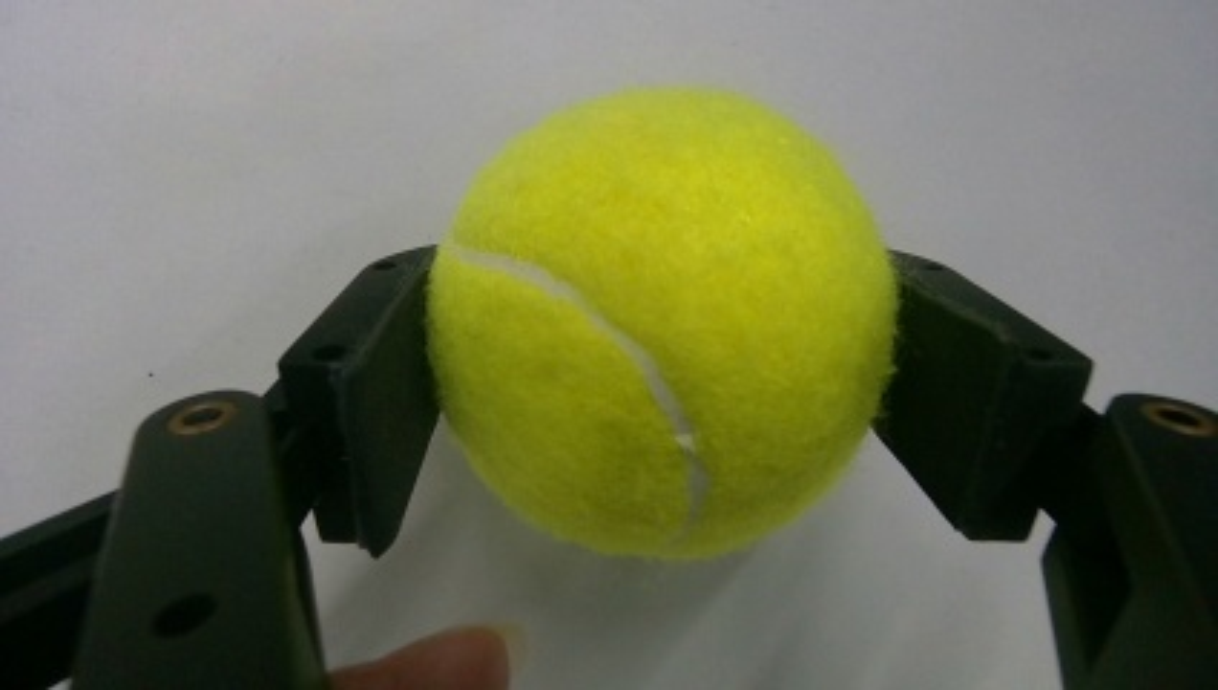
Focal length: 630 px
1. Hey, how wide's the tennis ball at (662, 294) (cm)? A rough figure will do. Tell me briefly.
Roughly 7cm.
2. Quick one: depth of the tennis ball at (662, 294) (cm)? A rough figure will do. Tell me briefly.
Estimated at 7cm.
